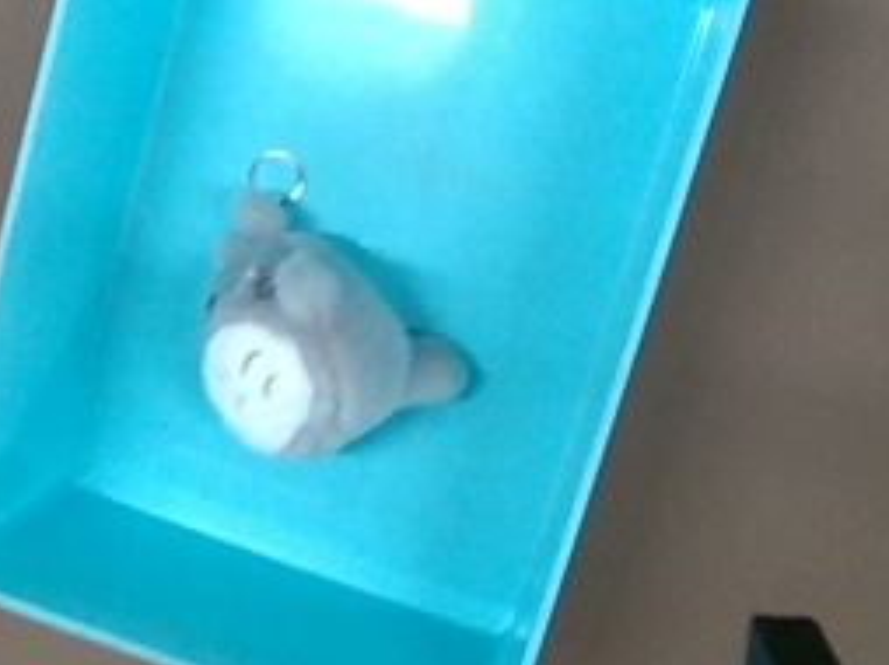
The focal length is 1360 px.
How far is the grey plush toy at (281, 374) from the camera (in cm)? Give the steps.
True size ≈ 8.1 cm
Edges: (234, 430), (363, 278)
Size in pixels = sqrt((363 - 234)^2 + (430 - 278)^2) = 199 px
Distance from the camera = focal length * true size / size in pixels = 1360 * 8.1 / 199 = 55.4 cm
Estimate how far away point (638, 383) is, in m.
0.585
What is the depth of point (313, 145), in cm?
59.8
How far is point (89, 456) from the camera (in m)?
0.633
